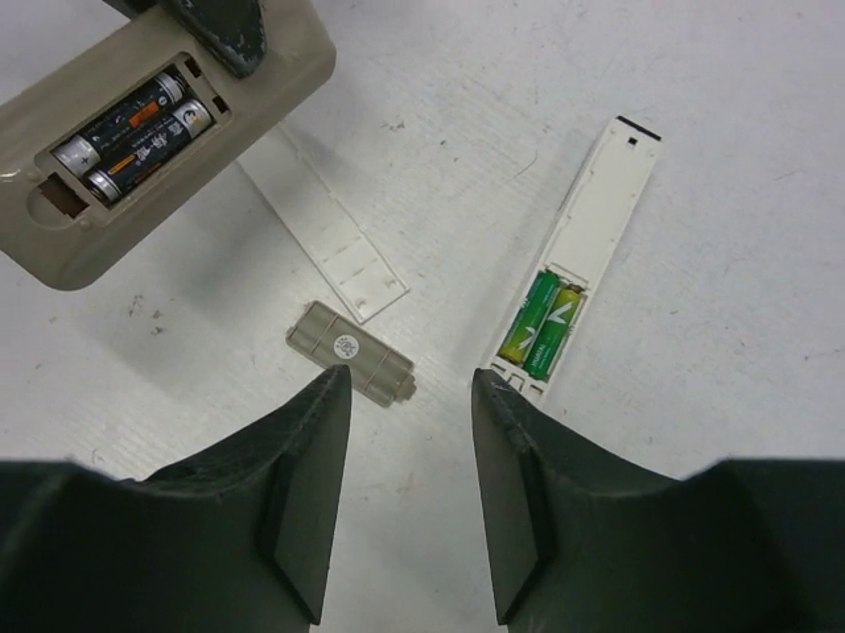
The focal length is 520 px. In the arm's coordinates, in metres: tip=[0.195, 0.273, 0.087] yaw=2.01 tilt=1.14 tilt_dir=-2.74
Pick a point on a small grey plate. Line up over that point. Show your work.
Small grey plate: at (350, 348)
Going straight down, the gripper lands at: (399, 408)
Error right in the picture ≈ -0.022 m
Error up in the picture ≈ 0.026 m
Picture right, in the arm's axes = (cos(yaw), sin(yaw)) = (cos(2.01), sin(2.01)) = (-0.425, 0.905)
Picture up, in the arm's axes = (-sin(yaw), cos(yaw)) = (-0.905, -0.425)
Move = error right · picture right + error up · picture up = -0.022 · (-0.425, 0.905) + 0.026 · (-0.905, -0.425) = (-0.014, -0.031) m
New position = tip + move = (0.195, 0.273) + (-0.014, -0.031) = (0.181, 0.242) m
Distance to move = √((-0.014)² + (-0.031)²) = 0.034 m
Lined up before moving (within 0.02 m)? 0.034 ≥ 0.02, so no
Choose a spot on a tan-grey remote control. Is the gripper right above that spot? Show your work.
Tan-grey remote control: at (147, 147)
Going straight down, the gripper lands at: (399, 408)
Error right in the picture ≈ -0.079 m
Error up in the picture ≈ 0.067 m
Picture right, in the arm's axes = (cos(yaw), sin(yaw)) = (cos(2.01), sin(2.01)) = (-0.425, 0.905)
Picture up, in the arm's axes = (-sin(yaw), cos(yaw)) = (-0.905, -0.425)
Move = error right · picture right + error up · picture up = -0.079 · (-0.425, 0.905) + 0.067 · (-0.905, -0.425) = (-0.027, -0.100) m
New position = tip + move = (0.195, 0.273) + (-0.027, -0.100) = (0.168, 0.173) m
Distance to move = √((-0.027)² + (-0.100)²) = 0.104 m
Lined up (within 0.02 m)? 0.104 ≥ 0.02, so no
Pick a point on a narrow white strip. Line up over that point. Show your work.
Narrow white strip: at (326, 230)
Going straight down, the gripper lands at: (399, 408)
Error right in the picture ≈ -0.036 m
Error up in the picture ≈ 0.084 m
Picture right, in the arm's axes = (cos(yaw), sin(yaw)) = (cos(2.01), sin(2.01)) = (-0.425, 0.905)
Picture up, in the arm's axes = (-sin(yaw), cos(yaw)) = (-0.905, -0.425)
Move = error right · picture right + error up · picture up = -0.036 · (-0.425, 0.905) + 0.084 · (-0.905, -0.425) = (-0.061, -0.068) m
New position = tip + move = (0.195, 0.273) + (-0.061, -0.068) = (0.134, 0.205) m
Distance to move = √((-0.061)² + (-0.068)²) = 0.091 m
Lined up before moving (within 0.02 m)? 0.091 ≥ 0.02, so no
